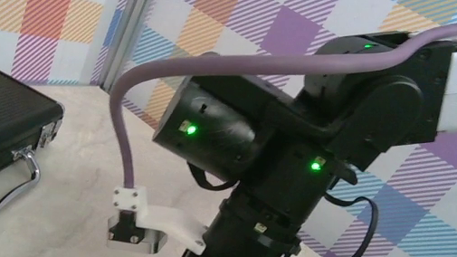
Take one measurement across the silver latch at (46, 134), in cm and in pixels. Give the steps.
Actual size ≈ 3.7 cm
Edge pixels: (41, 146), (53, 122)
Size in pixels = √((53 − 41)² + (146 − 122)²) = 27 px
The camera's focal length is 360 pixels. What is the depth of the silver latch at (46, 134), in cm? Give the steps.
Depth = focal length × actual size / size in pixels = 360 × 3.7 / 27 = 49.3 cm
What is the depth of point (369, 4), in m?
0.621
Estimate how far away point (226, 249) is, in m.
0.246
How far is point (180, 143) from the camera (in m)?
0.221
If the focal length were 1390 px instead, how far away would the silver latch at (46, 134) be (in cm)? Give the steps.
Depth = focal length × actual size / size in pixels = 1390 × 3.7 / 27 = 190.5 cm
